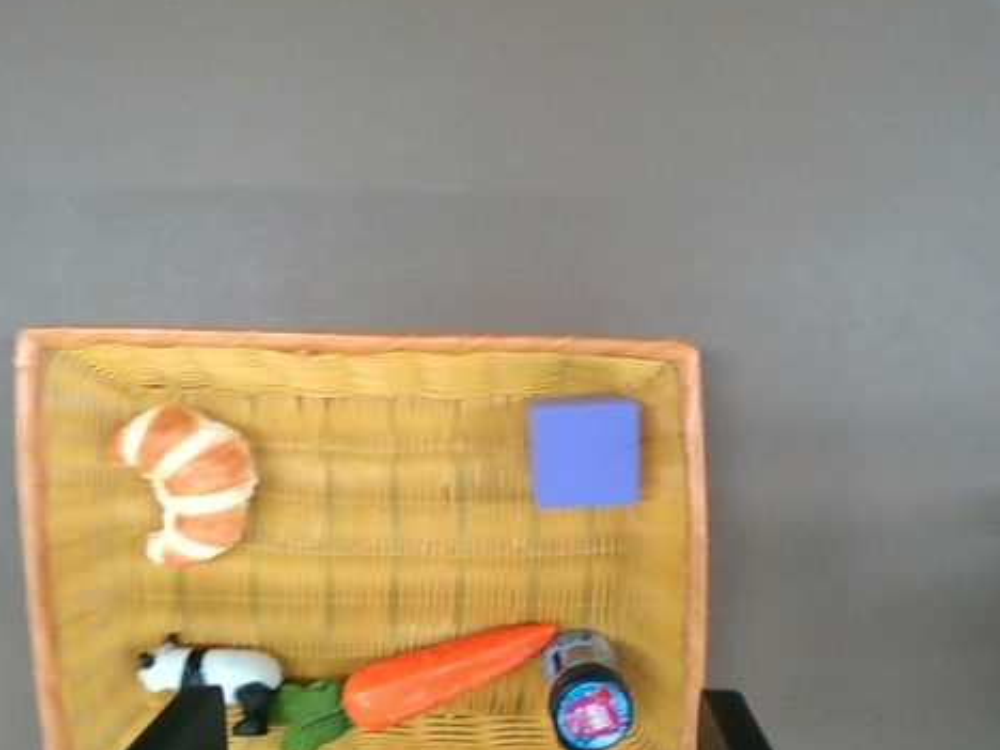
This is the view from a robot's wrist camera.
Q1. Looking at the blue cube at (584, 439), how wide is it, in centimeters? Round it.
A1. 6

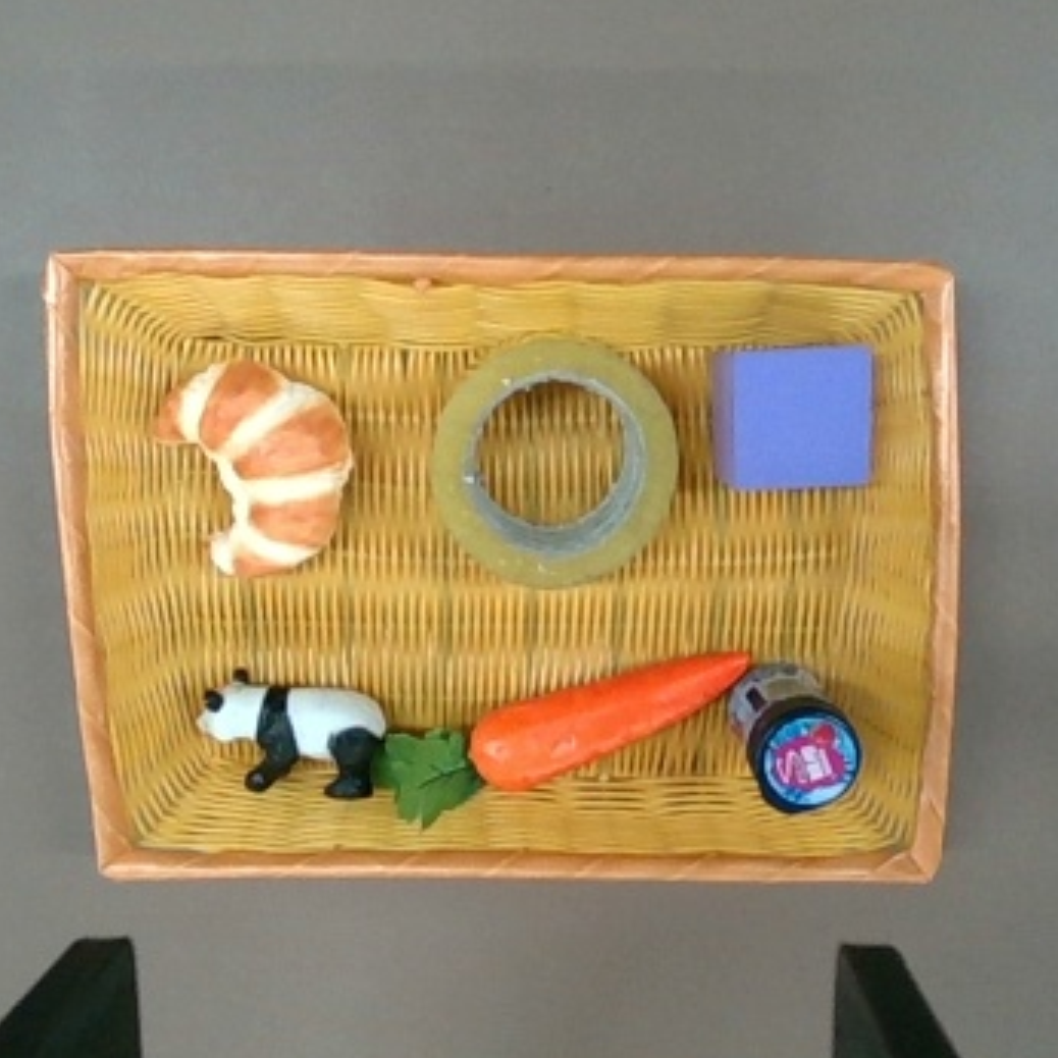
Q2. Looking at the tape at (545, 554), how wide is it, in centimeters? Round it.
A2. 11

